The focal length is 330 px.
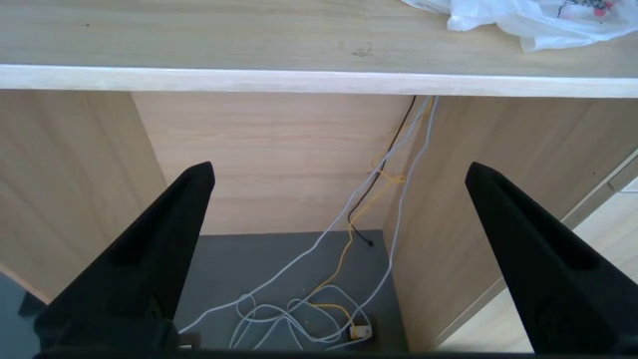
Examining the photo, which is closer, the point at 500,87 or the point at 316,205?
the point at 500,87

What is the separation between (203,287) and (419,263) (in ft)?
2.26

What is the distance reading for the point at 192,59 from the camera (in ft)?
0.76

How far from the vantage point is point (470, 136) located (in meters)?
0.67

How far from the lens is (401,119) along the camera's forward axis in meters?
0.88

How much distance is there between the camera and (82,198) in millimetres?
589

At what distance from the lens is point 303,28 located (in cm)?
28.0

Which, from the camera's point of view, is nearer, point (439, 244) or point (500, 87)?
point (500, 87)

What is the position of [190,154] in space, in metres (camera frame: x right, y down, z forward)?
(-0.352, -0.097, 0.915)

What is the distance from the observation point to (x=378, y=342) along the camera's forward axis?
40.30 inches

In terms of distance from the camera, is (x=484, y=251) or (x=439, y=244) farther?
(x=439, y=244)

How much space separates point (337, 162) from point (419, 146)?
0.24 meters

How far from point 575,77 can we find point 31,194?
2.226 feet

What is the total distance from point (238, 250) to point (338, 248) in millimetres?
357

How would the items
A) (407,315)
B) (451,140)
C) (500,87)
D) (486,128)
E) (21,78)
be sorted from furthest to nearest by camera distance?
(407,315), (451,140), (486,128), (500,87), (21,78)

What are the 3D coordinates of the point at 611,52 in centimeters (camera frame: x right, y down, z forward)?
(26.7, -12.4, 29.2)

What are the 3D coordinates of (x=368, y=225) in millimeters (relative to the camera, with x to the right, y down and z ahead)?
(193, 140, 1225)

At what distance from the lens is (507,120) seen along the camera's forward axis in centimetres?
56.1

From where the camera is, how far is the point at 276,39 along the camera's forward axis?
26.2cm

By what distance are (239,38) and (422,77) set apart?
145mm

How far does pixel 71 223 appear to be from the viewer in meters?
0.56

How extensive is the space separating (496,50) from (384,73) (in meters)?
0.12

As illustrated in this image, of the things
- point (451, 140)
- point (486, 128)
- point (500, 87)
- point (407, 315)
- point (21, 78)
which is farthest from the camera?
point (407, 315)
